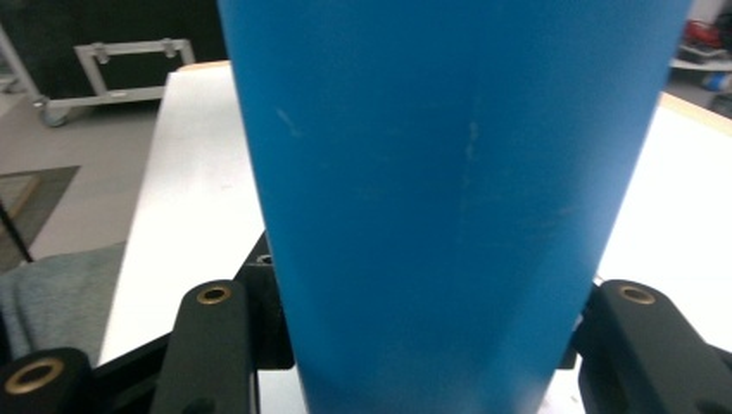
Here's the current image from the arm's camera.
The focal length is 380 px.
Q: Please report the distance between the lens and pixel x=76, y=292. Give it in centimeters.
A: About 31.4 cm.
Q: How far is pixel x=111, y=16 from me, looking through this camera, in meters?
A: About 1.528 m.
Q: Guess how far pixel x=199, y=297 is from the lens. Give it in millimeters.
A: About 73 mm.
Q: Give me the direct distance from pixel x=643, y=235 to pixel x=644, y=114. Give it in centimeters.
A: About 24.4 cm.
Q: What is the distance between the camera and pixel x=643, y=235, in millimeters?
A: About 238 mm.
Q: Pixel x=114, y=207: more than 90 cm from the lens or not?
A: Yes.
